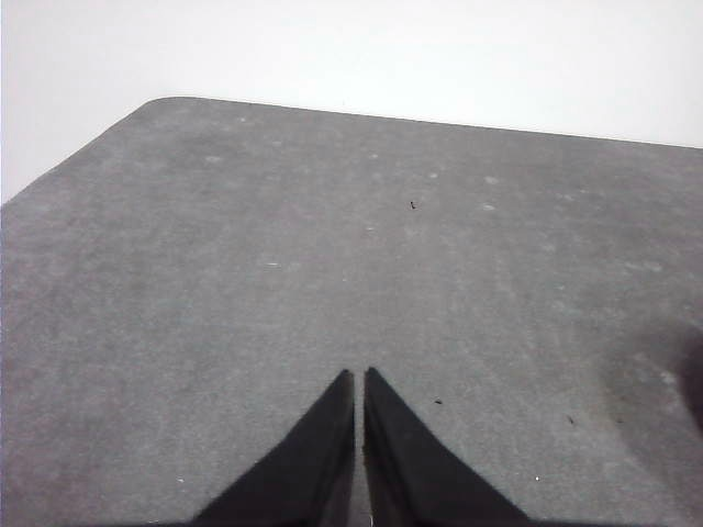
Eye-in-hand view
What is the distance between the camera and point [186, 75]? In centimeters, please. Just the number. 68.4
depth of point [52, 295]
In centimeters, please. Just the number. 32.5
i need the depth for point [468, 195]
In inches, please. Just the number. 20.3
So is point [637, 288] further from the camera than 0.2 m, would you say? yes
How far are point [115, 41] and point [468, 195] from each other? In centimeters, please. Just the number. 50.5
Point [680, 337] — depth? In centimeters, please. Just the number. 34.7
